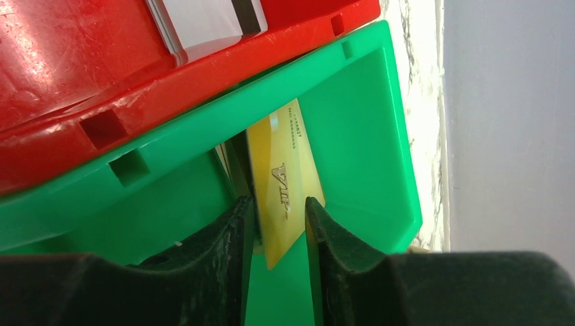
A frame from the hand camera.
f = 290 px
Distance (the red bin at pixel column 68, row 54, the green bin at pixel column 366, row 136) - 5.6 inches
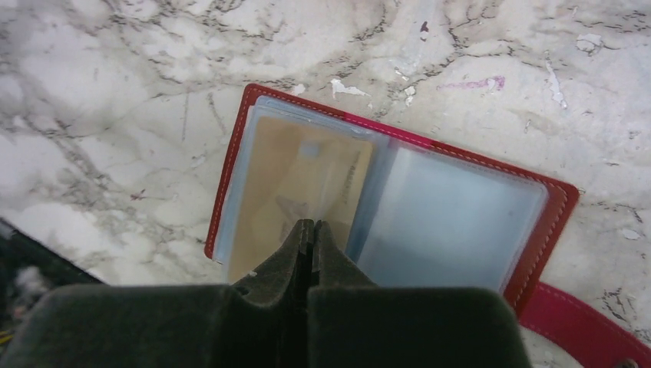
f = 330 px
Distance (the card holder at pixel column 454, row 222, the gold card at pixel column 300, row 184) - 2.7 inches
